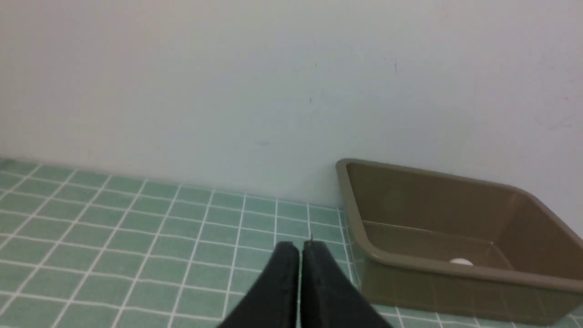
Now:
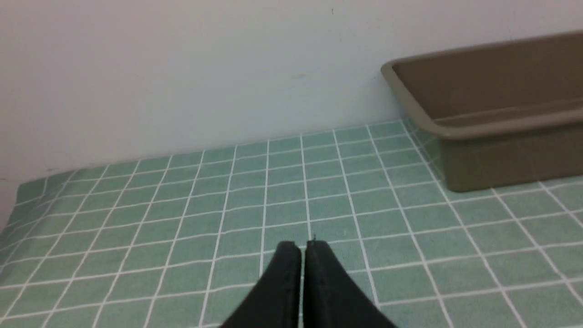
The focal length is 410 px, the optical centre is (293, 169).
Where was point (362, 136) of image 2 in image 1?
[301, 216]
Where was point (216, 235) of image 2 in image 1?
[131, 280]
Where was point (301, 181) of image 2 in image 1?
[233, 246]
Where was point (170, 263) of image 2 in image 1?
[75, 298]
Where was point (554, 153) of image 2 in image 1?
[456, 294]
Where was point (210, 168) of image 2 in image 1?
[147, 202]
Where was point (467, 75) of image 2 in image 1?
[405, 192]
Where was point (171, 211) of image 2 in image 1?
[92, 238]
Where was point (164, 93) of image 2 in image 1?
[126, 115]
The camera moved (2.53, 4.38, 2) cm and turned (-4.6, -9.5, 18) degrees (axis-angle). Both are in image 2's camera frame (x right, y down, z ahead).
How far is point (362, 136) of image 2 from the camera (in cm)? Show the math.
Same point in image 1: (301, 216)
Lens distortion: small
With the camera's turn undone = (301, 216) rotated by (4.6, 9.5, -18) degrees = (378, 168)
Disparity in y = 168 − 136 = 32 px
Pixels from centre = 168 − 169 = -1 px
Depth = (focal length × move down − pixels from centre × move ahead) ÷ disparity = (410 × 4.38 − (-1) × 2) ÷ 32 = (1795.8 − (-2)) ÷ 32 = 1797.8 ÷ 32 = 56.2 cm
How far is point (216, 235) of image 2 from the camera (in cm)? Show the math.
Same point in image 1: (131, 280)
Lens distortion: small
With the camera's turn undone = (131, 280) rotated by (4.6, 9.5, -18) degrees = (241, 273)
Disparity in y = 273 − 235 = 38 px
Pixels from centre = 273 − 169 = 104 px
Depth = (focal length × move down − pixels from centre × move ahead) ÷ disparity = (410 × 4.38 − 104 × 2) ÷ 38 = (1795.8 − 208) ÷ 38 = 1587.8 ÷ 38 = 41.8 cm
